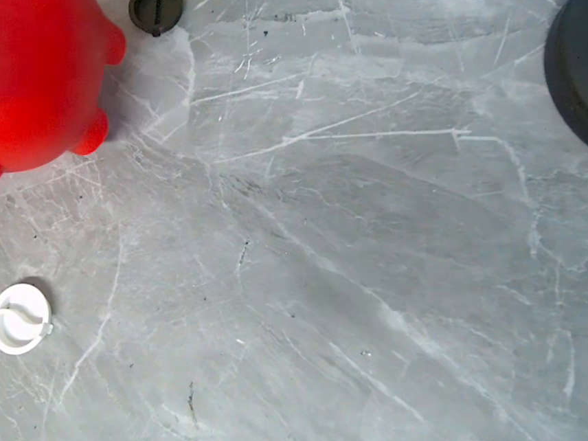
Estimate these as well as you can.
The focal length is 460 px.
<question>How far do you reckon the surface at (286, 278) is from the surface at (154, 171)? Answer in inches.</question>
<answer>About 3.9 inches</answer>
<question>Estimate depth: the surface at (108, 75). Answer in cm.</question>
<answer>About 28.2 centimetres</answer>
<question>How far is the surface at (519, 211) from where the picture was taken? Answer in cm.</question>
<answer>About 25.1 centimetres</answer>
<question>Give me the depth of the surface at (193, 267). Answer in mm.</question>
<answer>About 252 millimetres</answer>
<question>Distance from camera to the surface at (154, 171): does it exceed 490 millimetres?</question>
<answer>No</answer>
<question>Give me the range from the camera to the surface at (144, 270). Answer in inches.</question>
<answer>About 10.0 inches</answer>
